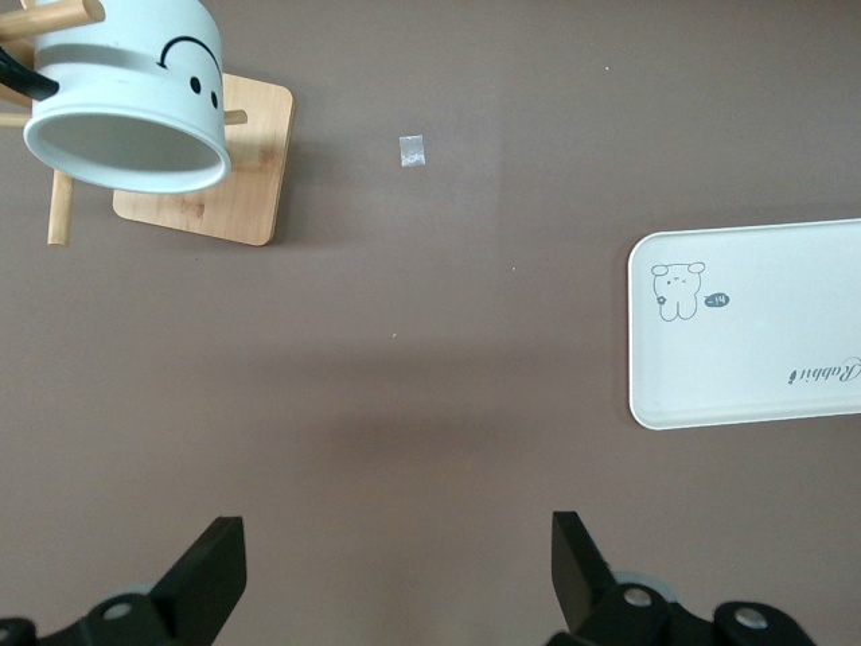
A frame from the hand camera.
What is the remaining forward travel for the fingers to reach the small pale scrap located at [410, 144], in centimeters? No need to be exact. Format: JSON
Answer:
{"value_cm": 39}
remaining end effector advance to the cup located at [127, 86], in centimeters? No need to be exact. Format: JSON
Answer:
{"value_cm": 9}
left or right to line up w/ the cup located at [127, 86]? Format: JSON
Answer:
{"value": "left"}
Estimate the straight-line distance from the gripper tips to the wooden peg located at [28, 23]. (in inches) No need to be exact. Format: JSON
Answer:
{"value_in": 10}
